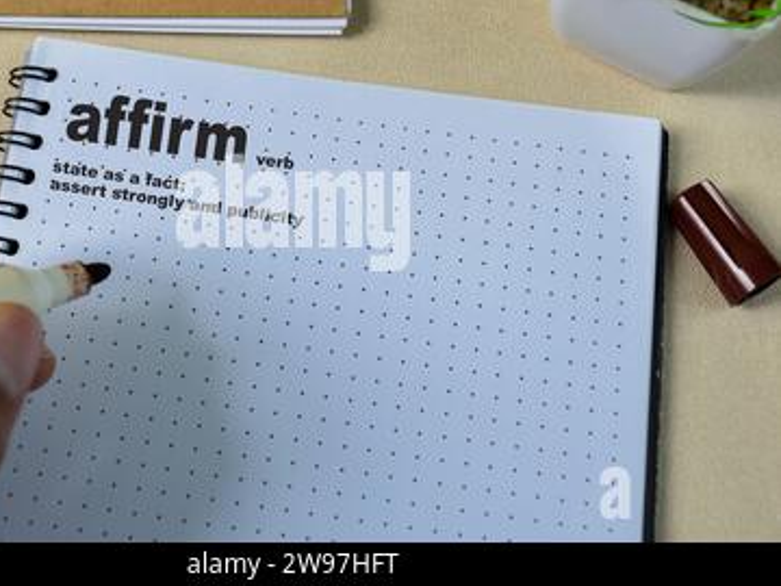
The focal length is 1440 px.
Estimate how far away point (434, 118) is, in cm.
35.6
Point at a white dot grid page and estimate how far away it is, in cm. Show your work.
Location: (339, 333)
Edge pixels: (53, 339), (651, 313)
Span in the image = √((651 − 53)² + (339 − 313)²) = 599 px
True span ≈ 14.3 cm
Distance = focal length × true span / span in the image = 1440 × 14.3 / 599 = 34.4 cm
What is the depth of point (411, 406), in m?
0.34
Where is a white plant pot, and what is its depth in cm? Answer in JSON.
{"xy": [641, 27], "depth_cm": 33.8}
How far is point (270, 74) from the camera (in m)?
0.36
